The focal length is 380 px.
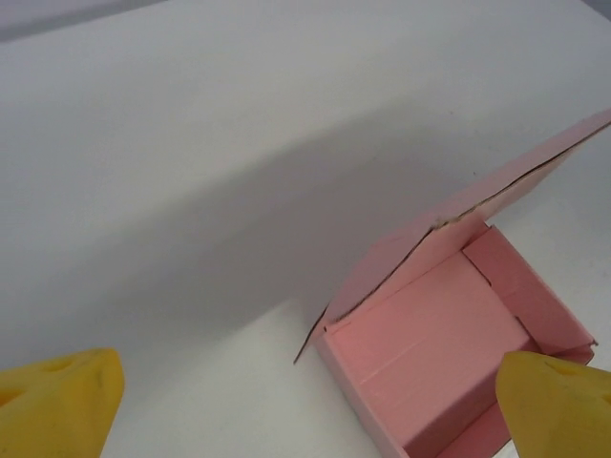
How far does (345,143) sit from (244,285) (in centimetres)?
15.9

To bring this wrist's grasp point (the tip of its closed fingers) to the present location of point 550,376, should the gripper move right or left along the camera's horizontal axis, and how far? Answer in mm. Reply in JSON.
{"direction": "right", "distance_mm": 48}

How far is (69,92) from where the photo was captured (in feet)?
1.037

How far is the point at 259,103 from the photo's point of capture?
0.343 metres

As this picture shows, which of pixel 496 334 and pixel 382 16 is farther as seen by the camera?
pixel 382 16

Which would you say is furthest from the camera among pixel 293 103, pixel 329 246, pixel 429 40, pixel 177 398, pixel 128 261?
pixel 429 40

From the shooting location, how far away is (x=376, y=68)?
39.0cm

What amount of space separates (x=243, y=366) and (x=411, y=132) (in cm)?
25.8

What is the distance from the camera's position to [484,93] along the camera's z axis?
0.399 meters

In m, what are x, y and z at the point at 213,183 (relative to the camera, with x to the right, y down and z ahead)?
(-0.071, -0.036, 0.298)

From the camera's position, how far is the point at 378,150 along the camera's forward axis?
0.340m

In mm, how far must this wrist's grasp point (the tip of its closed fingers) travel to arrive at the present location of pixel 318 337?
164

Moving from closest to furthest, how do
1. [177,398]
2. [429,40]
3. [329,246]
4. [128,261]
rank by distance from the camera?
1. [177,398]
2. [128,261]
3. [329,246]
4. [429,40]

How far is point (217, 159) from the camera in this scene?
1.012 ft

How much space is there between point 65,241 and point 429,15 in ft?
1.492

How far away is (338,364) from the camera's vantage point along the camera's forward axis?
0.752 ft

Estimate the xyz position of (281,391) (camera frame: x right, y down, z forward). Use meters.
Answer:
(-0.014, 0.103, 0.237)

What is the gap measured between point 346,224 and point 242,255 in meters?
0.086

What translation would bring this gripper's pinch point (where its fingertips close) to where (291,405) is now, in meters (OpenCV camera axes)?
(-0.009, 0.077, 0.141)

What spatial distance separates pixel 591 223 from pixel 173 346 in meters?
0.371

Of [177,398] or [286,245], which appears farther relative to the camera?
[286,245]

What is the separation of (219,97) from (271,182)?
10.1 cm

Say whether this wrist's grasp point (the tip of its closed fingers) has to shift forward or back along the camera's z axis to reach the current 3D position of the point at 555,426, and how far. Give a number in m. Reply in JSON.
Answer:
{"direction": "back", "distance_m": 0.022}

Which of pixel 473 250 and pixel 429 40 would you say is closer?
pixel 473 250

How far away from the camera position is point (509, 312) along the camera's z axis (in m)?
0.287

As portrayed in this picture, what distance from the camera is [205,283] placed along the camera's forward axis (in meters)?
0.261

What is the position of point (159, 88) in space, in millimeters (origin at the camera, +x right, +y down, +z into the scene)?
(-128, -126, 333)
